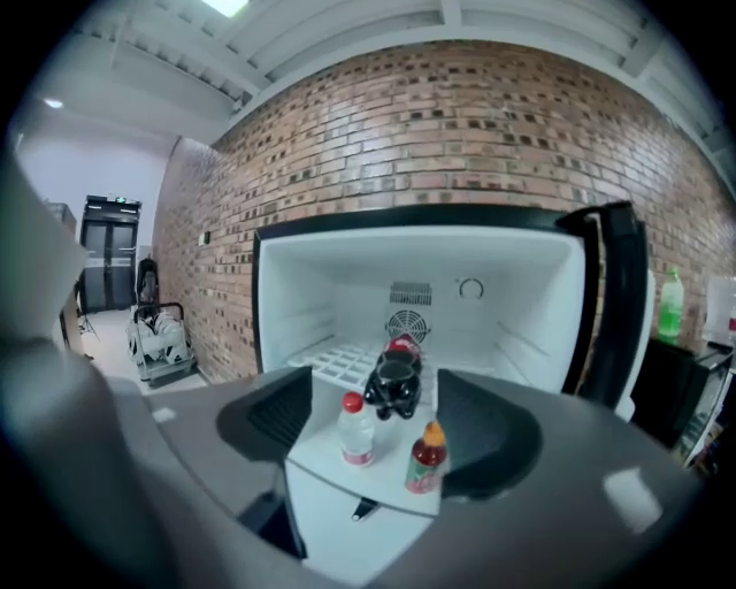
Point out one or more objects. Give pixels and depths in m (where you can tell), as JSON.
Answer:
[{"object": "orange-capped bottle", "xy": [428, 457]}, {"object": "cola bottle", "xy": [396, 379], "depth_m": 0.159}, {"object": "clear bottle", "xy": [357, 430]}]

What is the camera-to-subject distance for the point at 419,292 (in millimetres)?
351

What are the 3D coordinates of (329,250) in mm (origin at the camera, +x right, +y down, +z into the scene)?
(-59, -54, 239)

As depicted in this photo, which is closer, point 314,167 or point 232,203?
point 314,167

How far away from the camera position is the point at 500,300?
26.8 cm

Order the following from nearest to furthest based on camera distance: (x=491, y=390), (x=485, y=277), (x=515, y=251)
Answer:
(x=491, y=390) → (x=515, y=251) → (x=485, y=277)

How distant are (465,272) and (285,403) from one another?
1.127 feet

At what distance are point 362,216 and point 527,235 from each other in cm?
15.1

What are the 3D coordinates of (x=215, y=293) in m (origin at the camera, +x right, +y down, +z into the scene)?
(-1.138, 0.042, 1.019)

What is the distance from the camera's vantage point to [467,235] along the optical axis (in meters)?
0.13

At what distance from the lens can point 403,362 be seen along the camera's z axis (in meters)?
0.15

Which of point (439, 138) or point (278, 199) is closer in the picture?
point (439, 138)

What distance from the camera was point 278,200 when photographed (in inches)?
28.58

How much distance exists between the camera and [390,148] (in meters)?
0.53

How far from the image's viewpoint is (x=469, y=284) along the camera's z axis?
31.2cm

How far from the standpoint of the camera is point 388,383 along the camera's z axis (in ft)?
0.52

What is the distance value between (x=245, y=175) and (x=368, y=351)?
126.9cm

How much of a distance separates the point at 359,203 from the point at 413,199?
190mm
